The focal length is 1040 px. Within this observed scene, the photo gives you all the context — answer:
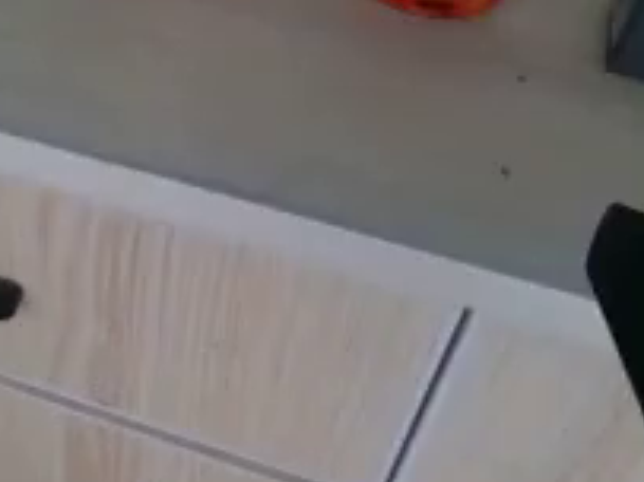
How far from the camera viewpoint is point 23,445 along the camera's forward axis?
50.7 cm

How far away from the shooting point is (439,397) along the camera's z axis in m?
0.400

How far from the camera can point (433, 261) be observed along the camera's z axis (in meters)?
0.351

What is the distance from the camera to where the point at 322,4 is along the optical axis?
433 millimetres

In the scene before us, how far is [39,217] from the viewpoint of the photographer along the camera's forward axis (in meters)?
0.376

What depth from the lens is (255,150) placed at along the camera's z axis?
0.369 metres

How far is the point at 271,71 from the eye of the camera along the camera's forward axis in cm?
39.9

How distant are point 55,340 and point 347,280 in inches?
5.60

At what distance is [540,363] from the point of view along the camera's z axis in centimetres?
37.5

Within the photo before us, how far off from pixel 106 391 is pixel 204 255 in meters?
0.116

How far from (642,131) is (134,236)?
19.3cm

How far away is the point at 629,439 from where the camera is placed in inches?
15.57

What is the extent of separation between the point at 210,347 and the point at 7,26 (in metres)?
0.150

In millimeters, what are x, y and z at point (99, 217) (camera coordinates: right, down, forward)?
(-81, -9, 368)

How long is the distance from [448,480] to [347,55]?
178 mm

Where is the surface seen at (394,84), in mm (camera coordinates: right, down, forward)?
(25, -59, 407)

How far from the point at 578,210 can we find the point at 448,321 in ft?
0.192

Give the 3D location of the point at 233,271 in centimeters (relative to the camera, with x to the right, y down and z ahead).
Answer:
(-3.3, 1.1, 37.4)
